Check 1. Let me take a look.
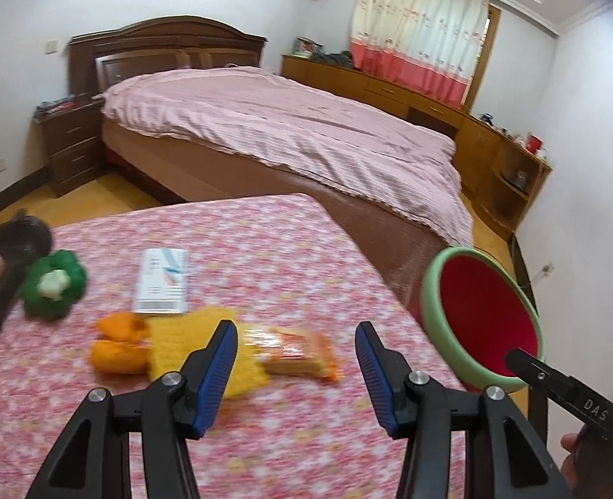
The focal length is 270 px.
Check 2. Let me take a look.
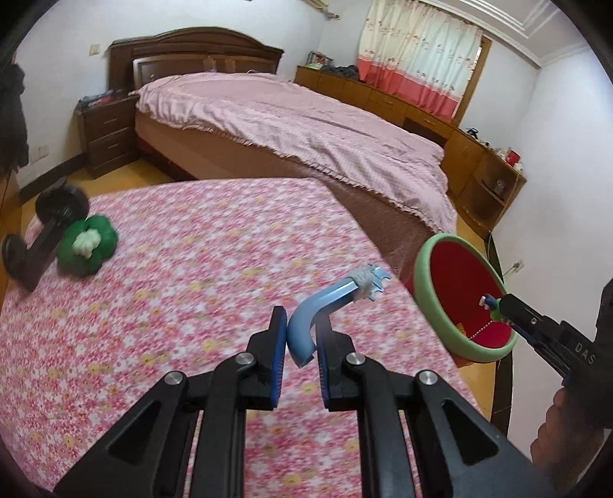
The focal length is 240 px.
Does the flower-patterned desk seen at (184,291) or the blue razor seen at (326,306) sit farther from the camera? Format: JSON {"value": "flower-patterned desk"}
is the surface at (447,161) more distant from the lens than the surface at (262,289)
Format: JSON {"value": true}
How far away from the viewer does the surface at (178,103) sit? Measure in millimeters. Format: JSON {"value_mm": 997}
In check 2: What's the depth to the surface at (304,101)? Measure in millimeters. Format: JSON {"value_mm": 1518}
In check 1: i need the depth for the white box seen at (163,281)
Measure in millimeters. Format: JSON {"value_mm": 237}
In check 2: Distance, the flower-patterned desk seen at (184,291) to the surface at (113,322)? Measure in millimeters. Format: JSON {"value_mm": 86}
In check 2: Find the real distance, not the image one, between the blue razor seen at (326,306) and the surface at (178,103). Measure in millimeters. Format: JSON {"value_mm": 1440}
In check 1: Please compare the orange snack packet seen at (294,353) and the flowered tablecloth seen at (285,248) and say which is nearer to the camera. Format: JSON {"value": "orange snack packet"}
